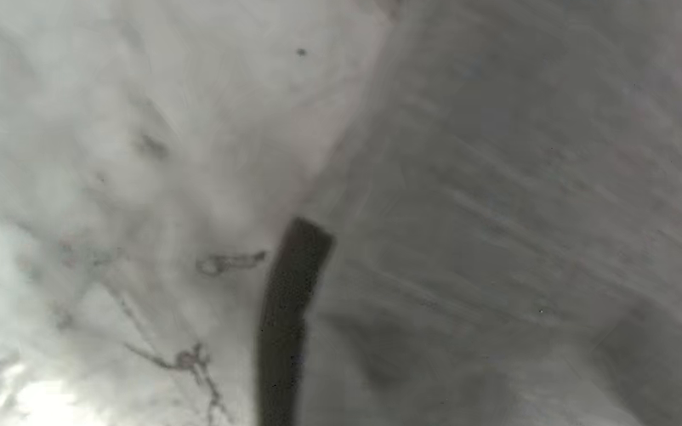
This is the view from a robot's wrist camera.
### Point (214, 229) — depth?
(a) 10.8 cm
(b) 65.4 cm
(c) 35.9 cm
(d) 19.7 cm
a

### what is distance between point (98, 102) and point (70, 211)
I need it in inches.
0.6 in

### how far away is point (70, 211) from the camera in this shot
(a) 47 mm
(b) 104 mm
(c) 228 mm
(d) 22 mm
b

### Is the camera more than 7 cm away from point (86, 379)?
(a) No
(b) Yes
b

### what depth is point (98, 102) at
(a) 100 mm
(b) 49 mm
a

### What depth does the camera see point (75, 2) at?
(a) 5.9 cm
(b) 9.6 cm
b

